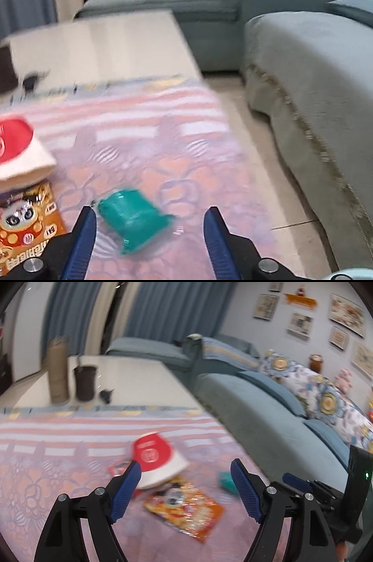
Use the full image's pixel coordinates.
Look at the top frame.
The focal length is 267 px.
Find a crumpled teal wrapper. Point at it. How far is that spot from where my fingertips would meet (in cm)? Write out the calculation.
Where the fingertips would meet: pixel (154, 223), depth: about 12.9 cm
Crumpled teal wrapper: pixel (136, 220), depth: about 19.4 cm
Ahead = object depth - fingertip depth = 19.4 - 12.9 = 6.5 cm
Right of the fingertips: about -1.3 cm
Down from the fingertips: about 1.6 cm
Distance = sqrt(ahead^2 + right^2 + down^2) = sqrt(6.5^2 + (-1.3)^2 + 1.6^2) = 6.8 cm
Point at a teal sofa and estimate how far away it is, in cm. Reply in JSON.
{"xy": [369, 111], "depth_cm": 35.9}
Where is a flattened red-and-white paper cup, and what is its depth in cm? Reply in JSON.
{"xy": [11, 150], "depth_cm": 24.4}
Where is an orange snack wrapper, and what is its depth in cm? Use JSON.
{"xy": [19, 228], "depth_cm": 22.0}
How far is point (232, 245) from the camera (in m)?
0.088
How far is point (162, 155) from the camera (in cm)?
28.0
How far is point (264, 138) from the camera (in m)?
0.900
